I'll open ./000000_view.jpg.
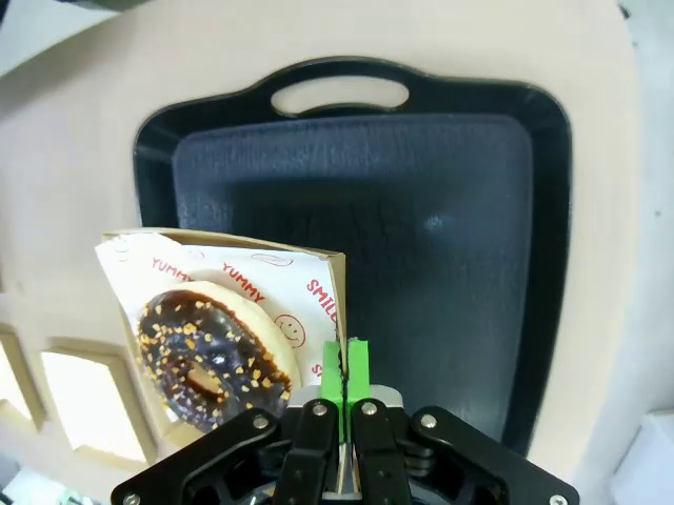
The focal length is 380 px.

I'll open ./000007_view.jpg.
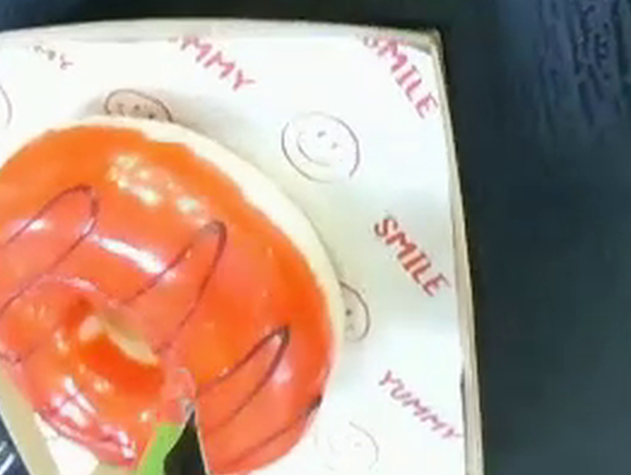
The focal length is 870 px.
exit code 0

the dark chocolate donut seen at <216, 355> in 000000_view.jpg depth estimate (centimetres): 14.4
